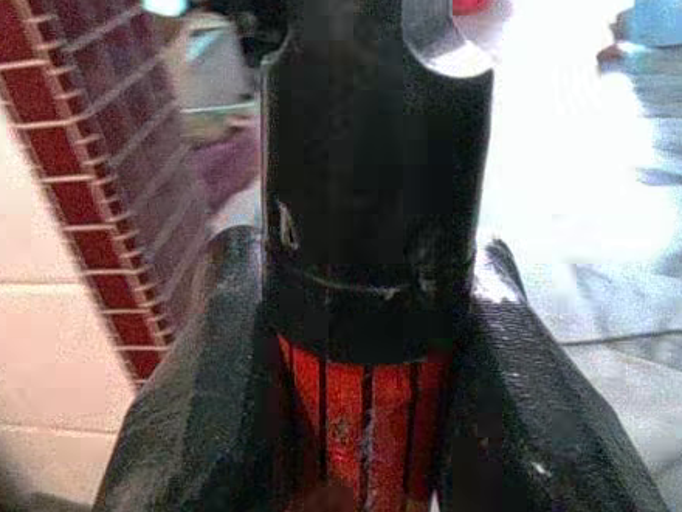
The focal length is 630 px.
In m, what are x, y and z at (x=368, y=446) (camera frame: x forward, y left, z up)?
(0.073, -0.003, -0.022)

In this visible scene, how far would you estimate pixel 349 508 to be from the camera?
3.07 inches

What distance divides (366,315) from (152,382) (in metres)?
0.023

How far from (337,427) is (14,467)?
37.83 inches

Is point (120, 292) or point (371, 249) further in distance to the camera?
point (120, 292)

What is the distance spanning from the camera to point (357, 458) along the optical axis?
0.073m

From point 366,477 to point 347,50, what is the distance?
0.048 metres

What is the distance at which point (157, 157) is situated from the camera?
2.014 ft

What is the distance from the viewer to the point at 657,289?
1.138 metres

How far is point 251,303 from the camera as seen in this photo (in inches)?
2.87

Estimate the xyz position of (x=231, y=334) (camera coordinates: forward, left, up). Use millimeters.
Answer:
(67, 12, -8)

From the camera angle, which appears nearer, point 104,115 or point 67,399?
point 104,115

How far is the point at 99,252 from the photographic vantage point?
57.2cm

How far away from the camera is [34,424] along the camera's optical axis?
0.796 metres

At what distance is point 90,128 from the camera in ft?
1.675

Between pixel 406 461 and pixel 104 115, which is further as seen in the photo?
pixel 104 115

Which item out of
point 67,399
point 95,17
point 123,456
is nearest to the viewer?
point 123,456

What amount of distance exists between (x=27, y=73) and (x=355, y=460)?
19.85 inches

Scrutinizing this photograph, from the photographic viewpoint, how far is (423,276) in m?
0.064

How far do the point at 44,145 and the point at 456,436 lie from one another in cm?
52.8

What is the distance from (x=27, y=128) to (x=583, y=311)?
0.948 meters

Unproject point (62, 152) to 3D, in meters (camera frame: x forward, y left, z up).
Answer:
(0.514, 0.237, 0.088)

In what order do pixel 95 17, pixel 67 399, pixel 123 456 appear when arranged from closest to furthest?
pixel 123 456 → pixel 95 17 → pixel 67 399
